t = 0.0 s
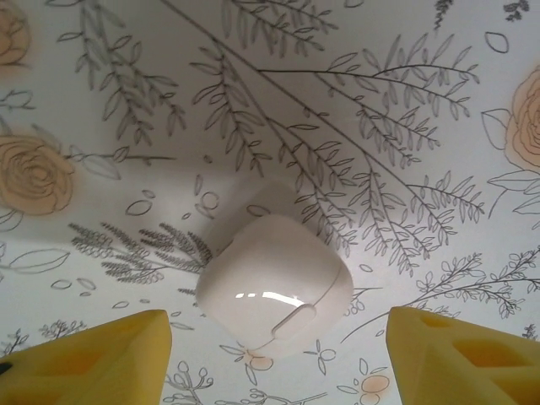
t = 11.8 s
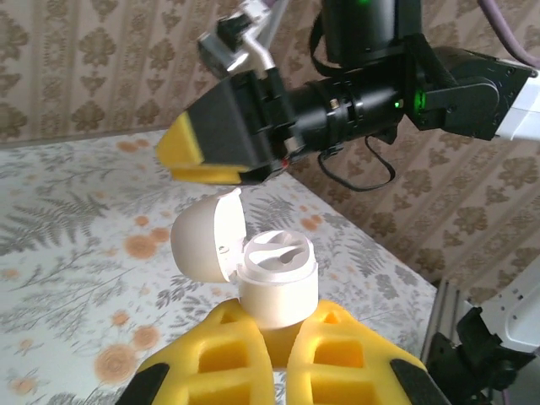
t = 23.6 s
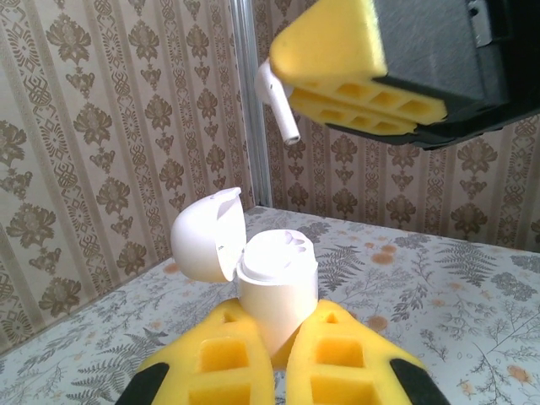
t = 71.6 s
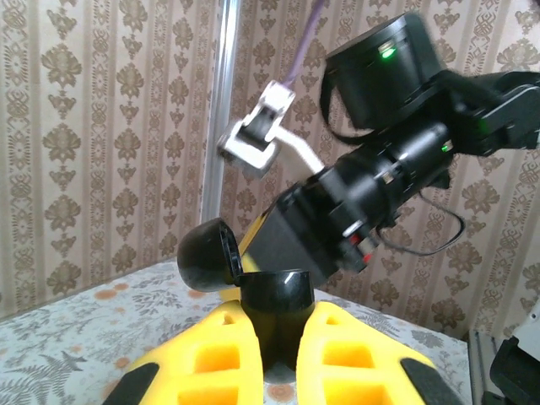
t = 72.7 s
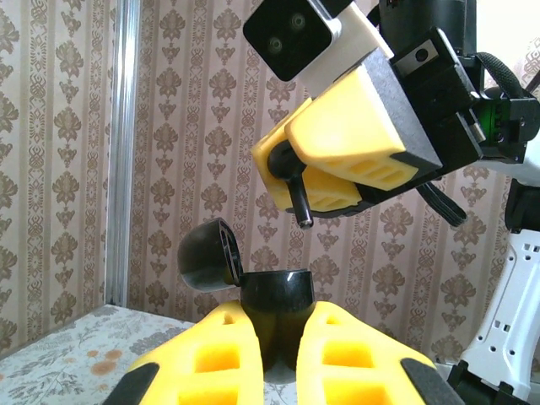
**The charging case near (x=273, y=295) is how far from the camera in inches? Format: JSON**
{"answer_in": 3.2}

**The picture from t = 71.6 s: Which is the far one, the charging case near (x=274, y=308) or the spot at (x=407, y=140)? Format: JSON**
{"answer": "spot at (x=407, y=140)"}

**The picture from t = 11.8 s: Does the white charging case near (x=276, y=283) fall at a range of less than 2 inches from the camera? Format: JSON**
{"answer": false}

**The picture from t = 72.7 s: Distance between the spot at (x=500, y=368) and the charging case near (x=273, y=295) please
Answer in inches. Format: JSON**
{"answer_in": 16.8}

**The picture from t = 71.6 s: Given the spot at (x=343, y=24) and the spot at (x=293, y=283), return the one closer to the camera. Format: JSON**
{"answer": "spot at (x=293, y=283)"}

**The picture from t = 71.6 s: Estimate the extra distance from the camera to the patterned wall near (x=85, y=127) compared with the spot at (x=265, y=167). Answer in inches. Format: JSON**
{"answer_in": 15.9}

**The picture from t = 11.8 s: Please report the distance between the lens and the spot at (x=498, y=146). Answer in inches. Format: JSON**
{"answer_in": 26.3}

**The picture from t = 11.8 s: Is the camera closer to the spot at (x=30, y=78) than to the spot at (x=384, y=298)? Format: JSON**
{"answer": true}

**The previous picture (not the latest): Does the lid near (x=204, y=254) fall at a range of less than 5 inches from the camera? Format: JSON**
{"answer": true}

